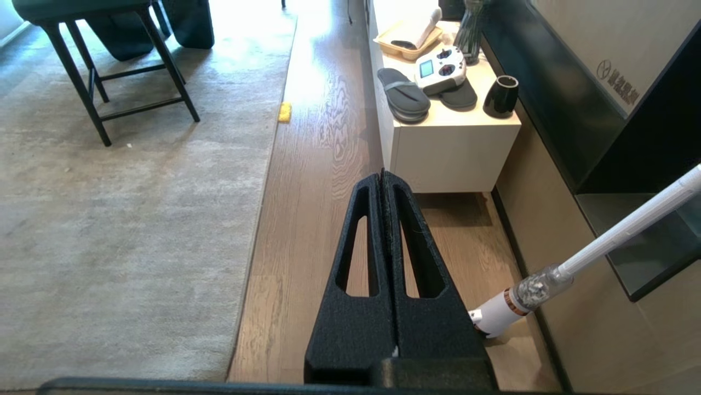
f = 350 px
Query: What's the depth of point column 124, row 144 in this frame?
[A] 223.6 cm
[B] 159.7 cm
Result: [B] 159.7 cm
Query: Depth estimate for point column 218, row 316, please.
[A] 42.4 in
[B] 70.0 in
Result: [A] 42.4 in
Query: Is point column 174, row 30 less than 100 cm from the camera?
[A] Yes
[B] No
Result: [B] No
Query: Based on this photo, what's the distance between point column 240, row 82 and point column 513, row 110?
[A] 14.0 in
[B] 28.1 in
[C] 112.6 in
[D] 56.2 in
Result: [D] 56.2 in
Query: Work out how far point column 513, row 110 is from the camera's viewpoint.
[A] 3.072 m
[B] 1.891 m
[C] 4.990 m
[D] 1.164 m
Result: [D] 1.164 m
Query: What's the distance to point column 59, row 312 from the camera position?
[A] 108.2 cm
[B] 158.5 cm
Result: [A] 108.2 cm
